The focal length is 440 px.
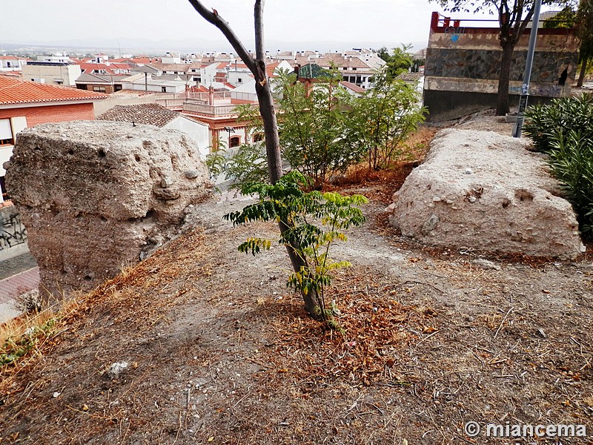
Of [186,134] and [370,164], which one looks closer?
[186,134]

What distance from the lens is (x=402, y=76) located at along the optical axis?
8.98 meters

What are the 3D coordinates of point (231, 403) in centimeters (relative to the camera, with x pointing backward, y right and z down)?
(-289, -43, 119)

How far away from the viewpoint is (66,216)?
6.50 m

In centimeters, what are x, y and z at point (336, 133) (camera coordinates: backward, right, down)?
(-809, 73, -163)

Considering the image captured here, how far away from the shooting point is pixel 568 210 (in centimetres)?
489

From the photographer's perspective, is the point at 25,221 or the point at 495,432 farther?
the point at 25,221

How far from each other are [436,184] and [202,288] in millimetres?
3032

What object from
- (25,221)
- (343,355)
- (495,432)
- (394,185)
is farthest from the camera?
(394,185)

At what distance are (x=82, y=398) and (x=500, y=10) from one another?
553 inches

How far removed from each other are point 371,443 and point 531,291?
2.41 metres

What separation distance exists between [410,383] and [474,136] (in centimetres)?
640

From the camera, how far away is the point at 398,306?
3.82 m

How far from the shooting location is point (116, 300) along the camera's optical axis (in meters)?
4.80

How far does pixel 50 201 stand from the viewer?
648cm

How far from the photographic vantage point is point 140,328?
13.1ft

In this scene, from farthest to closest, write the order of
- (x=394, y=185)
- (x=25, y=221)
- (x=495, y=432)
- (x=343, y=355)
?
1. (x=394, y=185)
2. (x=25, y=221)
3. (x=343, y=355)
4. (x=495, y=432)

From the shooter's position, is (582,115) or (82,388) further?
(582,115)

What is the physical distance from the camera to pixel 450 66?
1568 cm

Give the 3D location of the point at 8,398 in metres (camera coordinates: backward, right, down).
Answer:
(-3.43, -2.24, 1.37)

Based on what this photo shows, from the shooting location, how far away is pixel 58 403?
3229 mm

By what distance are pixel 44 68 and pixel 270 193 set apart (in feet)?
175

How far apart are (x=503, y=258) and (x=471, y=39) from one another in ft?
42.5
